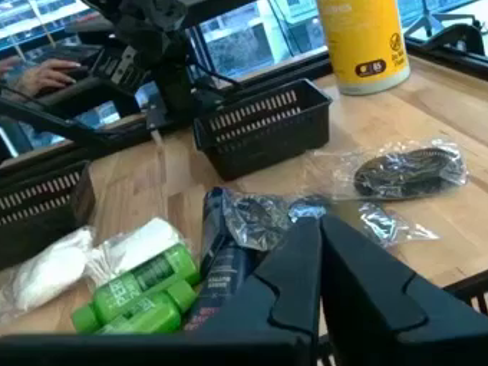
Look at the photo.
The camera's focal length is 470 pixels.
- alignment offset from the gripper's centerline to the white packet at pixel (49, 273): Left: 21.9 cm; down: 19.2 cm.
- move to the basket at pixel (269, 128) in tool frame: Left: 2.3 cm; down: 9.7 cm; forward: 38.8 cm.
